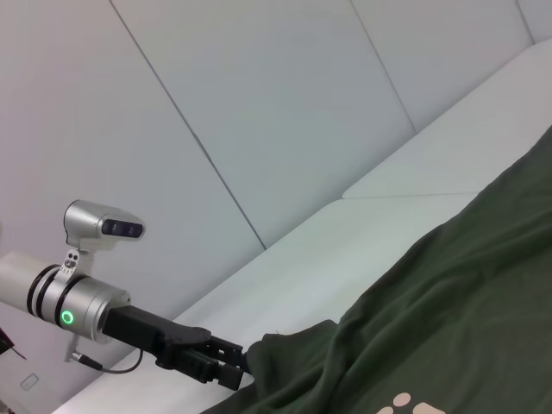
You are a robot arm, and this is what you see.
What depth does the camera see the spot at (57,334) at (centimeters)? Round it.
81 cm
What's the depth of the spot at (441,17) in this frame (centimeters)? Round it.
105 cm
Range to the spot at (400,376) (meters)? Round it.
0.40 m
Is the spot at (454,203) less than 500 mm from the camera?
No
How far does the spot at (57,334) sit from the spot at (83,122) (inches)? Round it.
13 in
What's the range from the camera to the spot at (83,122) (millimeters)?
792 mm
